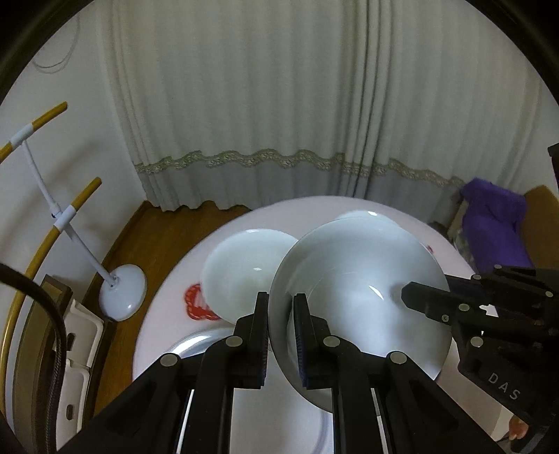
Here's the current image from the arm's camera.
Input: is the camera less than 70 cm away from the round pink table at x=164, y=324
(yes/no)
Output: yes
Input: Looking at this photo, what's the depth of the large white bowl at x=360, y=307?
Output: 15.8 cm
Input: How much distance separates the camera from the white stand at x=122, y=297?
Output: 105.2 cm
Input: How far into the scene is the spot at x=322, y=279, counting from the camera?
Output: 16.0 cm
Input: Which has the larger distance to the camera, the white plate at x=195, y=344 or the spot at x=194, y=185?
Output: the spot at x=194, y=185
